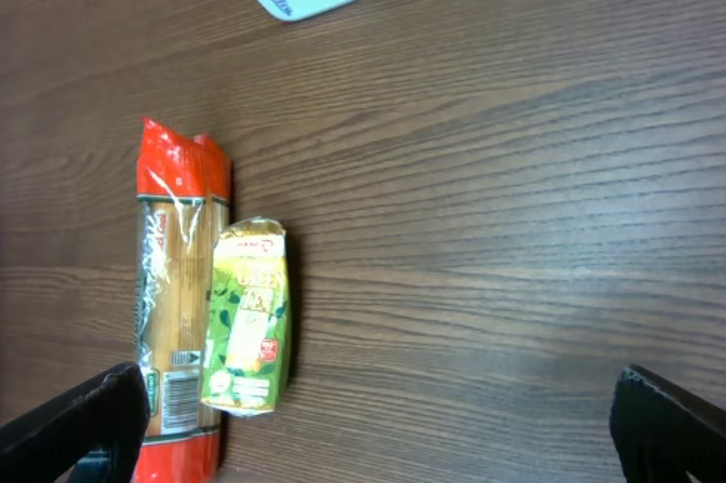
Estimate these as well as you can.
lateral correction for the black barcode at (181, 384):
left
the black barcode at (181, 384) forward separation from the fingertips along the tool axis:
19.8cm
